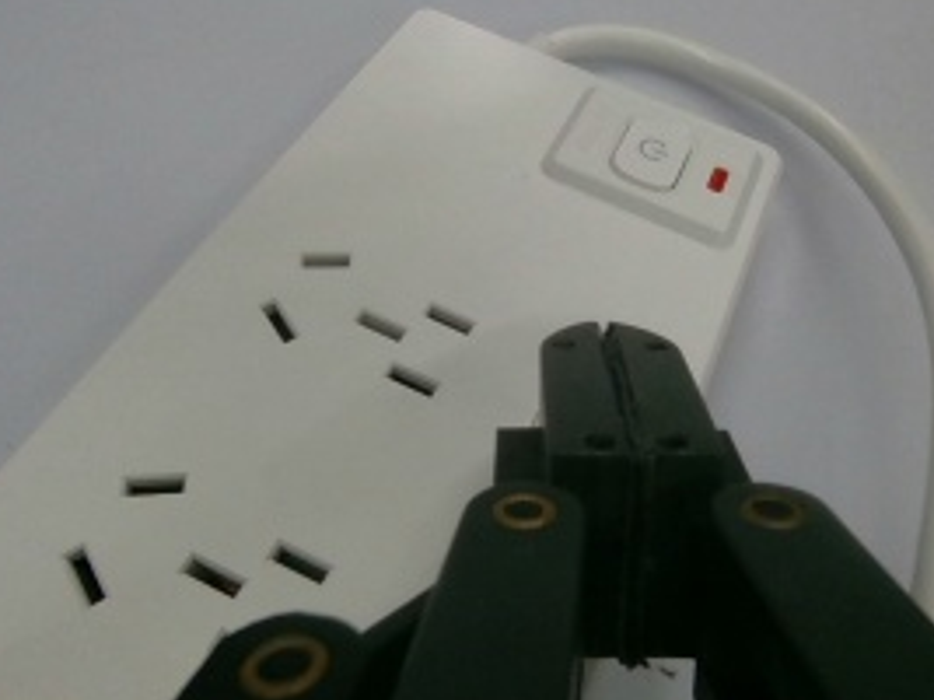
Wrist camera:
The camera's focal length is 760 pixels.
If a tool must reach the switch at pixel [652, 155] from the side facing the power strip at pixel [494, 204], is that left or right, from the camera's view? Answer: left
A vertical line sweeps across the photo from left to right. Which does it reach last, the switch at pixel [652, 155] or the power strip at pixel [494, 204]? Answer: the switch
